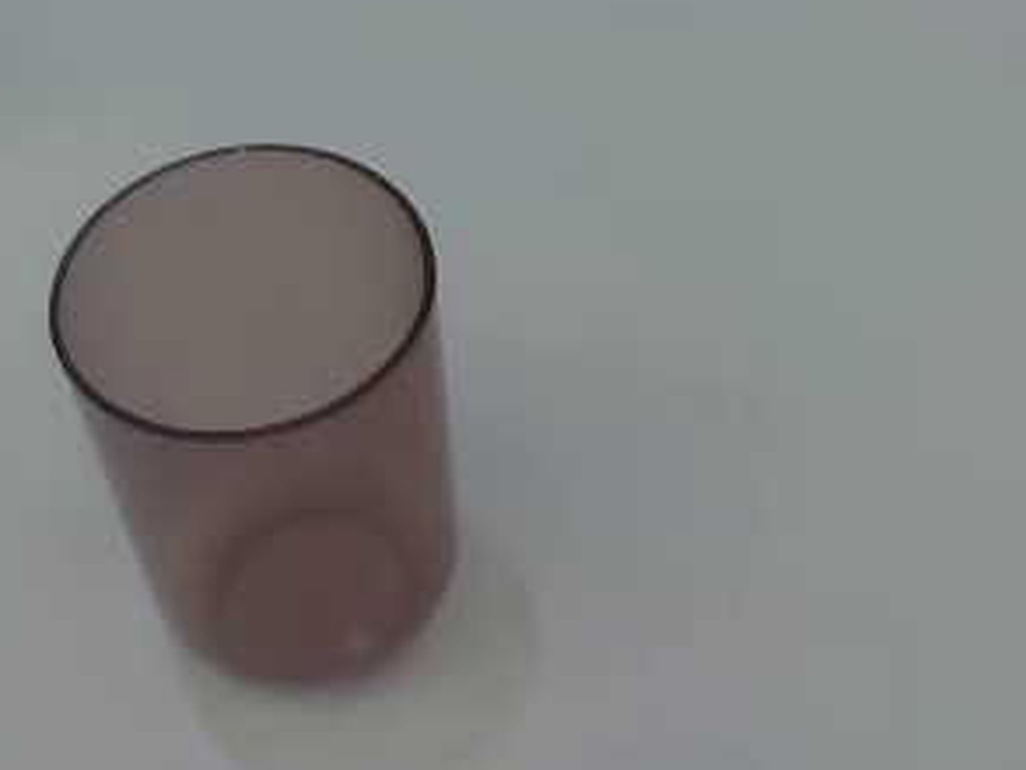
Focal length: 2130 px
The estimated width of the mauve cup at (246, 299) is 63 mm.
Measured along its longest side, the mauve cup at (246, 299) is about 103 mm.
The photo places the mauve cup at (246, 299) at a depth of 422 mm.
